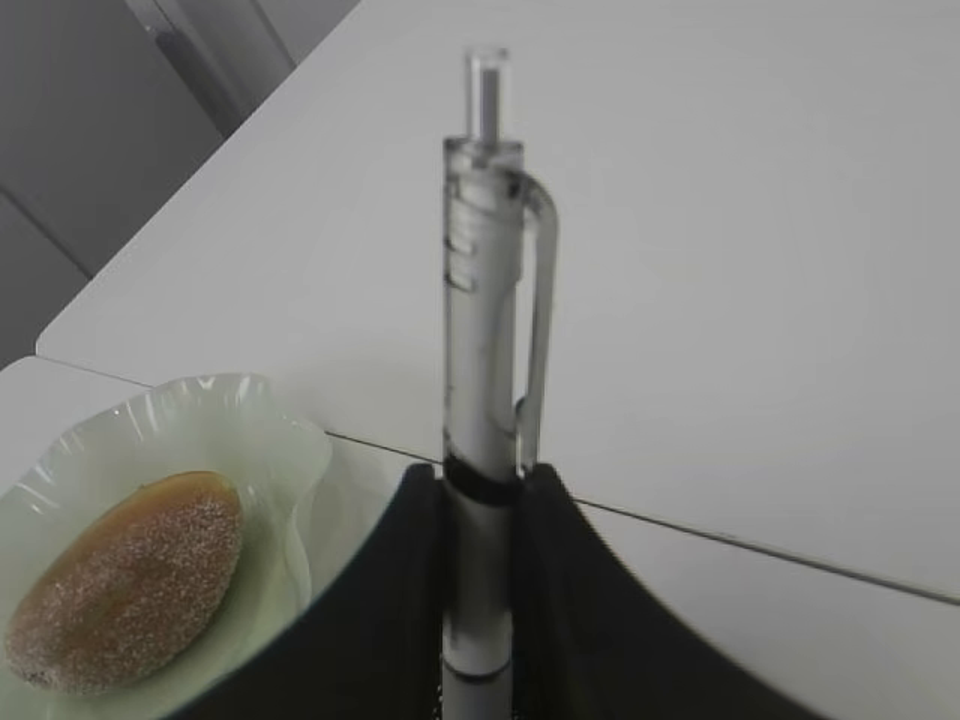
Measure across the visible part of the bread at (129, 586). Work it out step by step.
Physical size ≈ 6.6 cm
Edge pixels: (79, 536), (188, 644)
Apparent size = √((188 − 79)² + (644 − 536)²) = 153 px
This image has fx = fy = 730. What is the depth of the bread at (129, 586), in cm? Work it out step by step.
Distance = focal length × physical size / apparent size = 730 × 6.6 / 153 = 31.5 cm
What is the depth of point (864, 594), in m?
0.24
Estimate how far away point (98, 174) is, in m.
1.08
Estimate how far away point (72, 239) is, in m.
1.05
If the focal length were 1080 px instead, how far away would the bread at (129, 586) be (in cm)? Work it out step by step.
Distance = focal length × physical size / apparent size = 1080 × 6.6 / 153 = 46.6 cm
